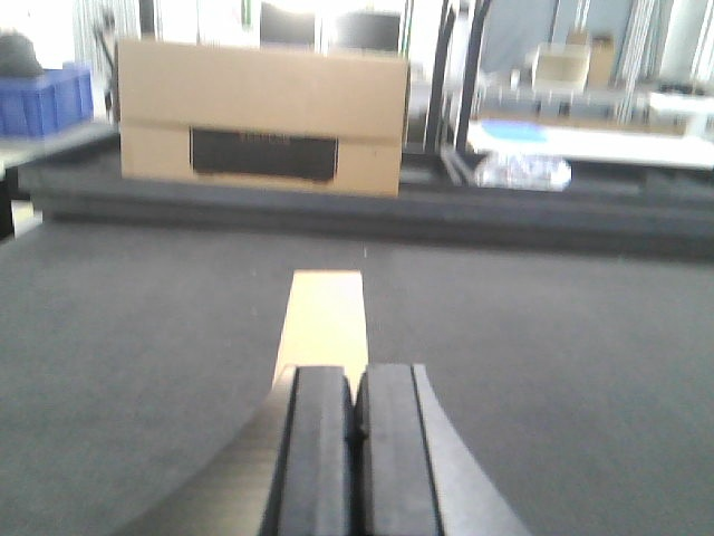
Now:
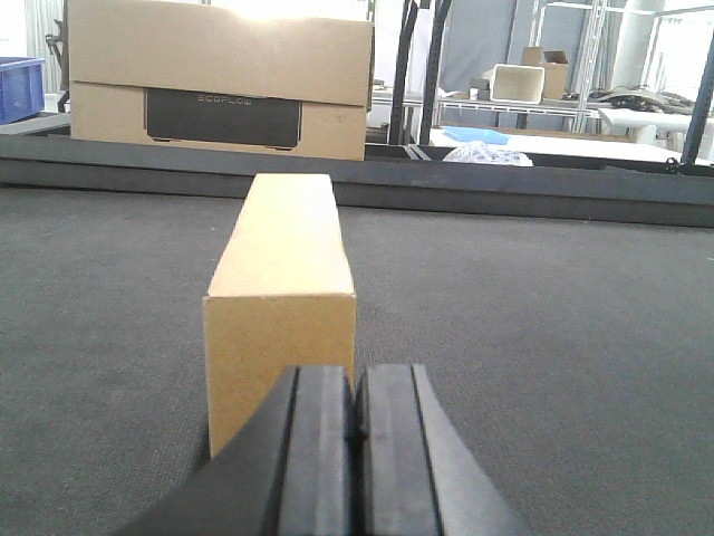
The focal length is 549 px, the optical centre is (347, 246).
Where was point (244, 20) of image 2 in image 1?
[284, 62]
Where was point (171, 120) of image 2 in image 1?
[214, 156]
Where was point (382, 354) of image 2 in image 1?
hidden
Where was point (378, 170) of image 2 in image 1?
[412, 205]
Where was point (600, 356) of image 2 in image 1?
[621, 434]
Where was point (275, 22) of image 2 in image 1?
[313, 64]
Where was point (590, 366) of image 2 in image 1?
[610, 447]
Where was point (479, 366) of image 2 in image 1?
[502, 446]
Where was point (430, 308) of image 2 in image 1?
[457, 372]
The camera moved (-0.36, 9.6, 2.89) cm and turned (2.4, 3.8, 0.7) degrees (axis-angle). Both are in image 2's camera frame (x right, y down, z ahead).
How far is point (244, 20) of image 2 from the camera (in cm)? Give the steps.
Match in image 1: (284, 62)
Lens distortion: small
Without the rotation = (284, 62) rotated by (-2.4, -3.8, -0.7) degrees = (246, 87)
Parallax in y = 87 − 20 = 67 px
Pixels from centre = 87 − 246 = -159 px
Depth = (focal length × move down − pixels from centre × move ahead) ÷ parallax = (549 × 9.6 − (-159) × 2.89) ÷ 67 = (5270.4 − (-459.51)) ÷ 67 = 5729.91 ÷ 67 = 85.5 cm
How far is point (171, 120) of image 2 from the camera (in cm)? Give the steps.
Match in image 1: (214, 156)
Lens distortion: small
Without the rotation = (214, 156) rotated by (-2.4, -3.8, -0.7) degrees = (175, 180)
Parallax in y = 180 − 120 = 60 px
Pixels from centre = 180 − 246 = -66 px
Depth = (focal length × move down − pixels from centre × move ahead) ÷ parallax = (549 × 9.6 − (-66) × 2.89) ÷ 60 = (5270.4 − (-190.74)) ÷ 60 = 5461.14 ÷ 60 = 91.0 cm
